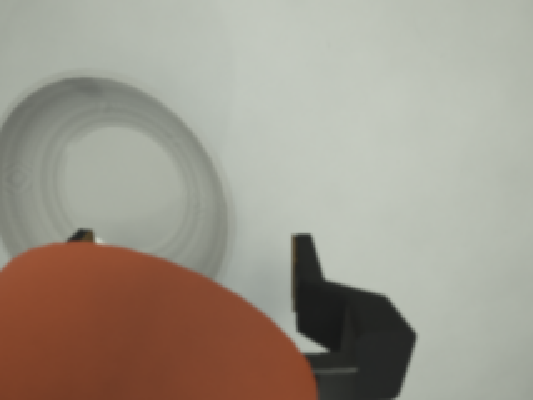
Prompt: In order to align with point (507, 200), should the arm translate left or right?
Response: right

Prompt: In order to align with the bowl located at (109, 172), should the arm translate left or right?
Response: left

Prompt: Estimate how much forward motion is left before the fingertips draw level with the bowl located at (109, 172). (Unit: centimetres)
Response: 5.3 cm

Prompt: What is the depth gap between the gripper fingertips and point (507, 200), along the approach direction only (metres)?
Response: 0.067 m

